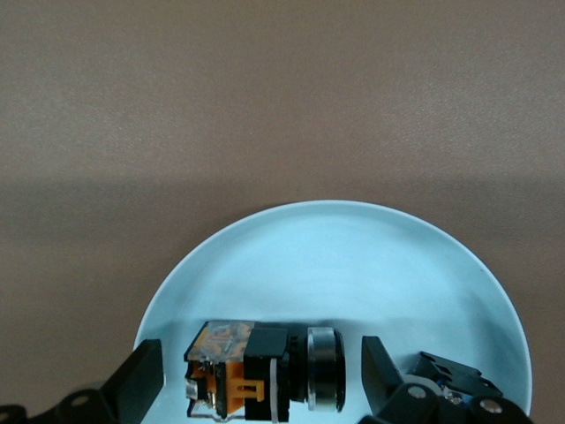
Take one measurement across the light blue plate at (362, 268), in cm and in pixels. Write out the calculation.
Real size ~ 16.6 cm
Opposite edges: (146, 312), (515, 312)
Size in pixels = 515 - 146 = 369 px
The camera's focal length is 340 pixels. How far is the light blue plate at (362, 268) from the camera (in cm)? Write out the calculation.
Depth = focal length * real size / size in pixels = 340 * 16.6 / 369 = 15.3 cm
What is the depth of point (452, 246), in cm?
14.8
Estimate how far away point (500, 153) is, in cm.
15.9
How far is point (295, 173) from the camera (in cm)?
16.3
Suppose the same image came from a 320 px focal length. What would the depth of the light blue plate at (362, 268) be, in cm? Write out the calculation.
Depth = focal length * real size / size in pixels = 320 * 16.6 / 369 = 14.4 cm
